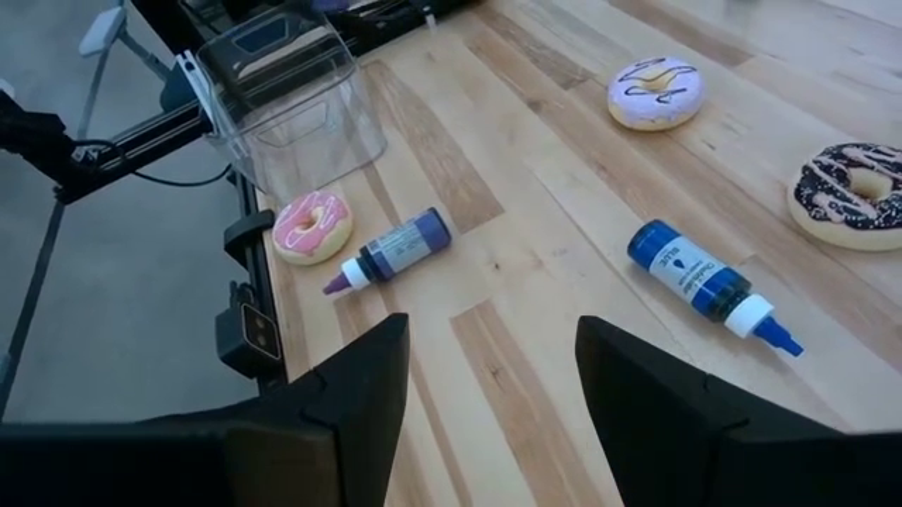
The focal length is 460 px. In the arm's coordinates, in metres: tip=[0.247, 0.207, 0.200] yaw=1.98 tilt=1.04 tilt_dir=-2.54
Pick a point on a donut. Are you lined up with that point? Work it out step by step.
Donut: pixel (843, 192)
Where the gripper would land if lowered straight down: (578, 496)
Gap right in the image ≈ 0.206 m
Gap up in the image ≈ 0.170 m
Image right, in the arm's axes = (cos(yaw), sin(yaw)) = (cos(1.98), sin(1.98)) = (-0.398, 0.917)
Image up, in the arm's axes = (-sin(yaw), cos(yaw)) = (-0.917, -0.398)
Move = gap right × image right + gap up × image up = 0.206 × (-0.398, 0.917) + 0.170 × (-0.917, -0.398) = (-0.238, 0.121) m
Target = tip + move = (0.247, 0.207) + (-0.238, 0.121) = (0.009, 0.328) m
Length of the move = √((-0.238)² + 0.121²) = 0.267 m
Lined up (within 0.02 m)? 0.267 ≥ 0.02, so no
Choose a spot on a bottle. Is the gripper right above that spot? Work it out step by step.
Bottle: pixel (706, 282)
Where the gripper would land if lowered straight down: (578, 496)
Gap right in the image ≈ 0.102 m
Gap up in the image ≈ 0.114 m
Image right, in the arm's axes = (cos(yaw), sin(yaw)) = (cos(1.98), sin(1.98)) = (-0.398, 0.917)
Image up, in the arm's axes = (-sin(yaw), cos(yaw)) = (-0.917, -0.398)
Move = gap right × image right + gap up × image up = 0.102 × (-0.398, 0.917) + 0.114 × (-0.917, -0.398) = (-0.145, 0.048) m
Target = tip + move = (0.247, 0.207) + (-0.145, 0.048) = (0.102, 0.255) m
Length of the move = √((-0.145)² + 0.048²) = 0.153 m
Lined up (within 0.02 m)? 0.153 ≥ 0.02, so no
